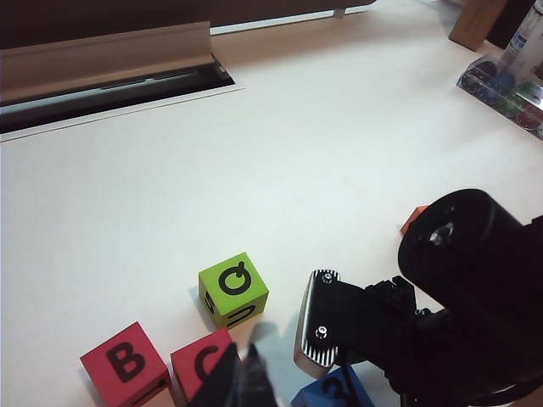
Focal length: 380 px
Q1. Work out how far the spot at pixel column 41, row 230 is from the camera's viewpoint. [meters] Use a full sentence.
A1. The depth of the spot at pixel column 41, row 230 is 0.430 m.

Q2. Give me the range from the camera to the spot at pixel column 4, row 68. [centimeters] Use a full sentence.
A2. Along the camera's viewing axis, the spot at pixel column 4, row 68 is 53.3 cm out.

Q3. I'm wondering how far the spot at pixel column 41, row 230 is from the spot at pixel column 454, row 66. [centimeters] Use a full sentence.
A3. The actual distance between the spot at pixel column 454, row 66 and the spot at pixel column 41, row 230 is close to 77.7 cm.

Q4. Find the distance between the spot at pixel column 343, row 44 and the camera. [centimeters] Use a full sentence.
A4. Seen from the camera, the spot at pixel column 343, row 44 lies at a depth of 77.4 cm.

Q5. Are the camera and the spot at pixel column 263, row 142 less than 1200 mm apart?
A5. yes

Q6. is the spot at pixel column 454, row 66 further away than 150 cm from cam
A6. no

